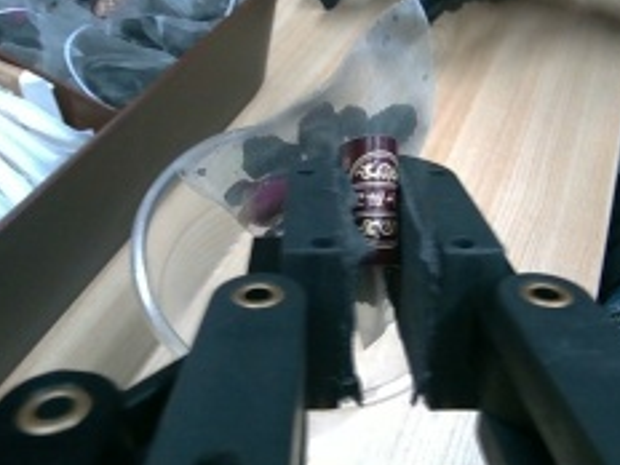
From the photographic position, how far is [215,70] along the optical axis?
218mm

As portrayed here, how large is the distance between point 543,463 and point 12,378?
0.17 meters

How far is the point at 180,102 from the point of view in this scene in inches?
8.01

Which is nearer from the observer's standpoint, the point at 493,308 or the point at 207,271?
the point at 493,308

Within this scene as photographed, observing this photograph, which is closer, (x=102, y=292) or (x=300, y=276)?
(x=300, y=276)

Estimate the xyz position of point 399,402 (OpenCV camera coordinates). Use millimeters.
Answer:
(32, 60, 204)

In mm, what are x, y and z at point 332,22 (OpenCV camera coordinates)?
(13, -119, 326)

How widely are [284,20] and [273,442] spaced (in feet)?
0.98

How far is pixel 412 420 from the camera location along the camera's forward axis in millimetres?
201

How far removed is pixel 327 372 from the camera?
0.09 meters

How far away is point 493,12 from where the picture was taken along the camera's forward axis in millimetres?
360

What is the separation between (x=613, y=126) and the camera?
1.030 feet

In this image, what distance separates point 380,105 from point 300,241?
61 millimetres

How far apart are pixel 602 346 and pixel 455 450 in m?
0.15

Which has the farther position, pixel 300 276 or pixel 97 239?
pixel 97 239

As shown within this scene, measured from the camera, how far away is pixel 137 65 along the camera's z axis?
0.642 ft

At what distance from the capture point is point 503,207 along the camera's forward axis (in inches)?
10.50
